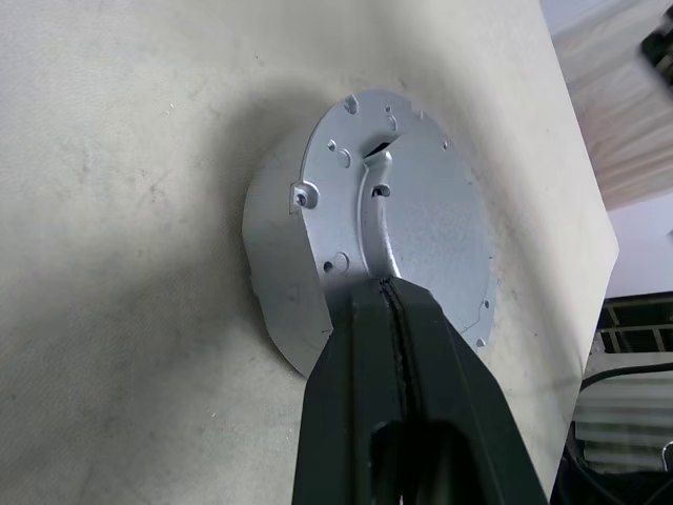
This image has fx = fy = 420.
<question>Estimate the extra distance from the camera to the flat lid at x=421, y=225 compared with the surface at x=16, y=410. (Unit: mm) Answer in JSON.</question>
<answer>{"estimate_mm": 41}</answer>
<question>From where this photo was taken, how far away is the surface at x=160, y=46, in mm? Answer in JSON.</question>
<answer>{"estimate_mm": 123}</answer>
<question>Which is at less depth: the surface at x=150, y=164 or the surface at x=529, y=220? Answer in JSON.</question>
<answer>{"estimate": "surface at x=150, y=164"}</answer>
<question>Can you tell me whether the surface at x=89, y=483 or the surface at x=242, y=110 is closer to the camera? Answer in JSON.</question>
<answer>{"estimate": "surface at x=89, y=483"}</answer>
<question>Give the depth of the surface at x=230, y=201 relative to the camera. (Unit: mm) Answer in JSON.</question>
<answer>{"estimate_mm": 129}</answer>
